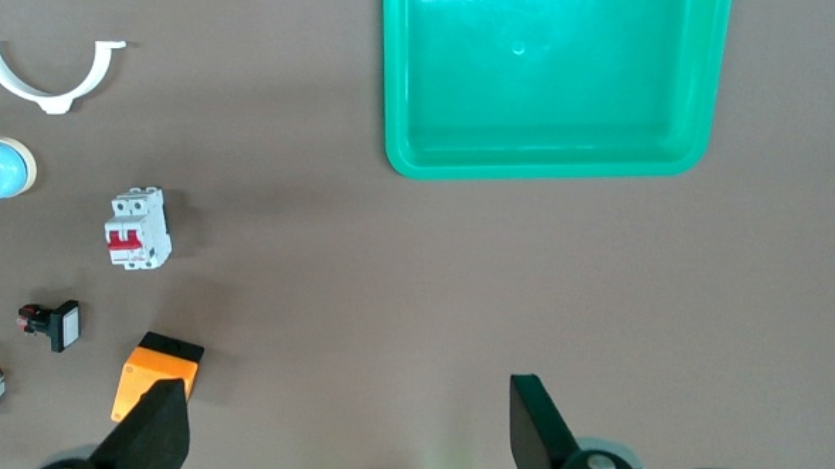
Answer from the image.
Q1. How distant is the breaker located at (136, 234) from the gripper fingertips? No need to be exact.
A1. Distance is 44 cm.

